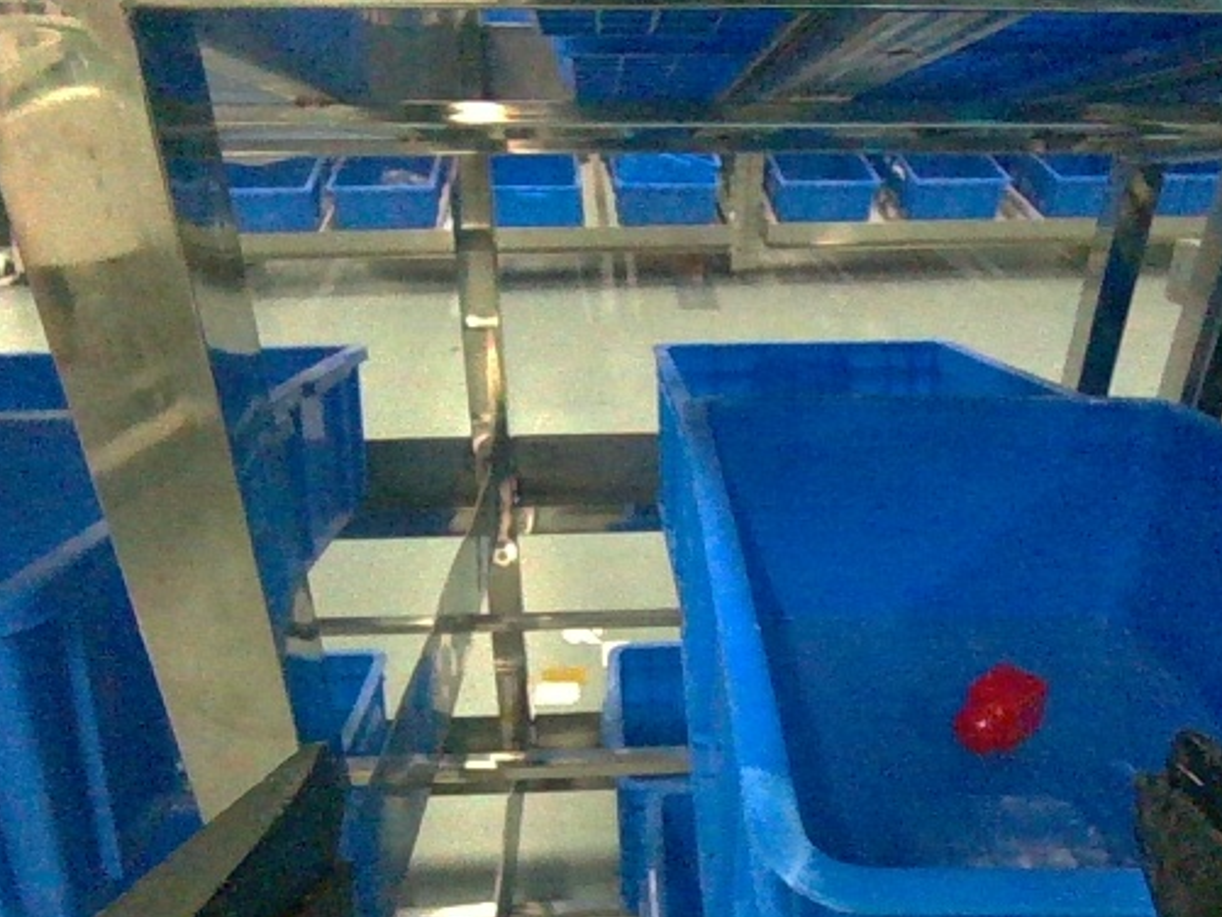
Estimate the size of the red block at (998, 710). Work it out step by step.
True span: about 4.6 cm
Endpoints: (966, 695), (1037, 728)
Span in the image = sqrt((1037 - 966)^2 + (728 - 695)^2) = 78 px
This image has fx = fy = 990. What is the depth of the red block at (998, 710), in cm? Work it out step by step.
Distance from the camera = focal length * true span / span in the image = 990 * 4.6 / 78 = 58.4 cm
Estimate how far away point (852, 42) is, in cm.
31.6
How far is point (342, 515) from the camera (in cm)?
96.4
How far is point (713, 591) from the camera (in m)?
0.38
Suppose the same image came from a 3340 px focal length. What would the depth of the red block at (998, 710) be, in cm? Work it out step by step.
Distance from the camera = focal length * true span / span in the image = 3340 * 4.6 / 78 = 197.0 cm
